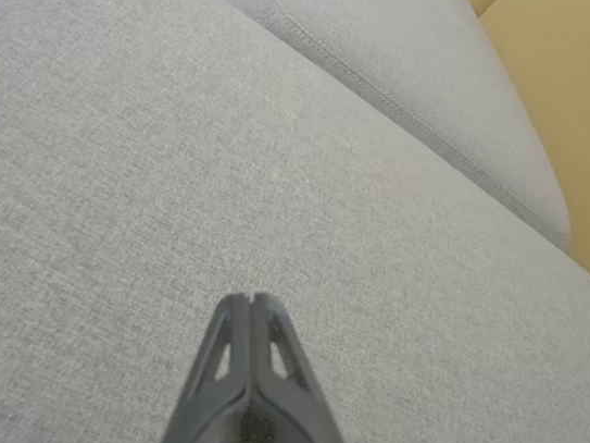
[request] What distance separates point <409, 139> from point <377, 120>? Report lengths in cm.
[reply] About 3.7 cm
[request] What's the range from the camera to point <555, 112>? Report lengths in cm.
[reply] About 104.5 cm
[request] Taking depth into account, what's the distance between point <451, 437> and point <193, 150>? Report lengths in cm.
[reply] About 17.4 cm
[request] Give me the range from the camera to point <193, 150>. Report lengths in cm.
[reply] About 24.9 cm
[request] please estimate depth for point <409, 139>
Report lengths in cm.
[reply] About 45.5 cm
